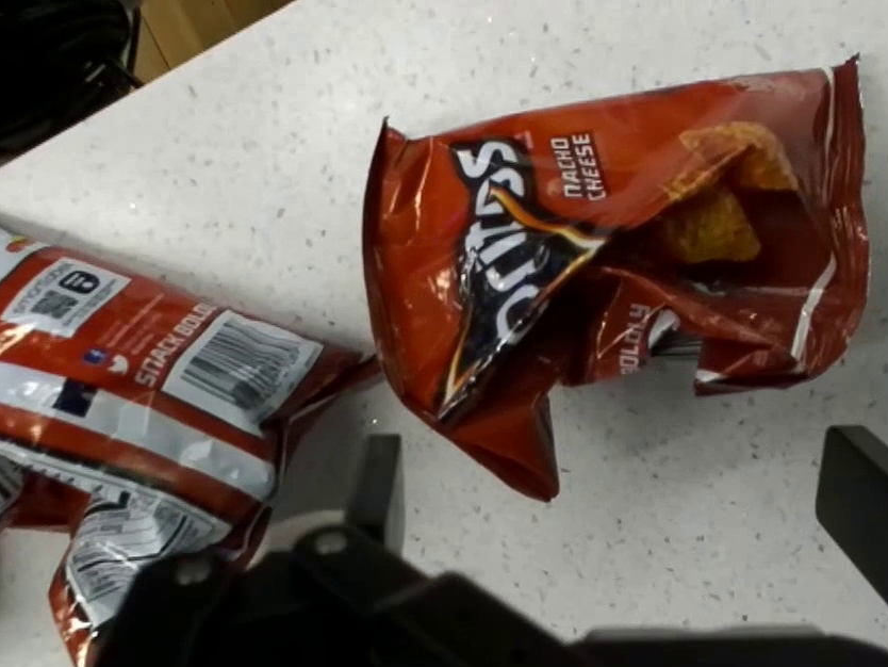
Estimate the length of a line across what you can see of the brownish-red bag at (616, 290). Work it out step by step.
Physical span ≈ 13.6 cm
Edges: (373, 325), (866, 255)
Span in the image = √((866 − 373)² + (325 − 255)²) = 498 px
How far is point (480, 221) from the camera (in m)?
0.211
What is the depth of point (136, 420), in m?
0.228
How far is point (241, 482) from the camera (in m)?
0.235
